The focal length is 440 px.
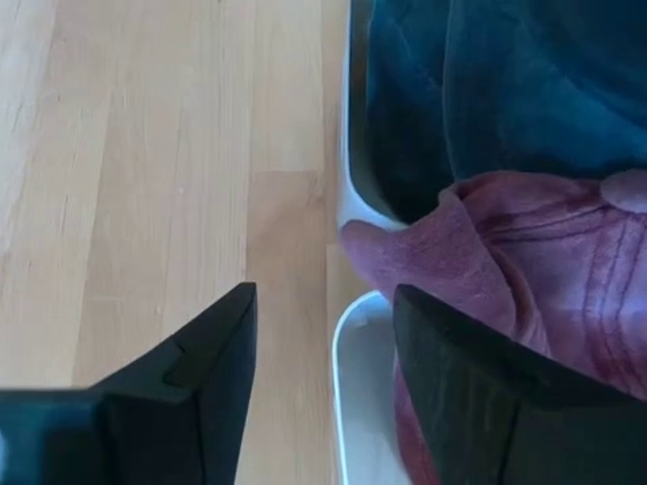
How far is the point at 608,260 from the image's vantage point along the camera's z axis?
0.147m

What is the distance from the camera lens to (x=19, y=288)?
0.779 ft

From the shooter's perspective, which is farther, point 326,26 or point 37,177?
point 326,26

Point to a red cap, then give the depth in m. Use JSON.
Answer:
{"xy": [538, 270], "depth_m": 0.145}

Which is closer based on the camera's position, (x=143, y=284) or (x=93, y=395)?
(x=93, y=395)

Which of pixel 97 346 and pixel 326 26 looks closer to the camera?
pixel 97 346

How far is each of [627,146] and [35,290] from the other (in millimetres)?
285

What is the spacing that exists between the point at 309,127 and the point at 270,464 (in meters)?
0.205

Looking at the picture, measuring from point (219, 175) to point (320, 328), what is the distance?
0.114 m

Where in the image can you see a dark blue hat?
(525, 81)

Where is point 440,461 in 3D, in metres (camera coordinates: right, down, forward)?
(0.022, 0.042, 0.085)

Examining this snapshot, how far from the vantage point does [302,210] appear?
27.3cm

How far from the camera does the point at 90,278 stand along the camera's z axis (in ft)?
0.802

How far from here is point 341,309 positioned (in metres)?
0.259

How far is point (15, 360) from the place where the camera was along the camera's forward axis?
22.6 centimetres

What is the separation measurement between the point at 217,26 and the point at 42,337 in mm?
236

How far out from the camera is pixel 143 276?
0.249 meters

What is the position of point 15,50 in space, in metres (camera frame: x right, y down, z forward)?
(-0.213, -0.133, 0.280)

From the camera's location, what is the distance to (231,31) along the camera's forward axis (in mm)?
305
